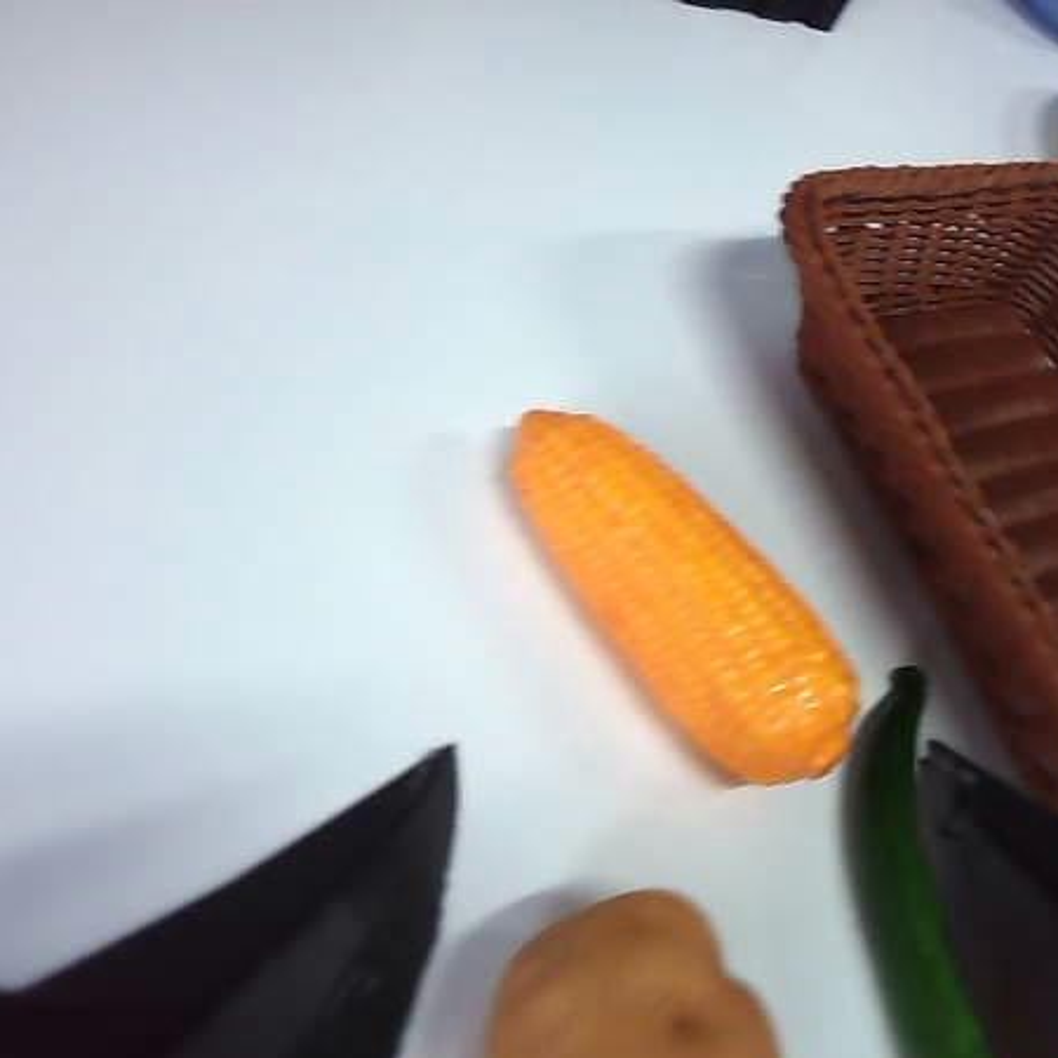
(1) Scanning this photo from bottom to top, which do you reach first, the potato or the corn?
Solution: The potato.
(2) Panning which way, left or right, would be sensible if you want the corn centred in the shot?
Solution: Right.
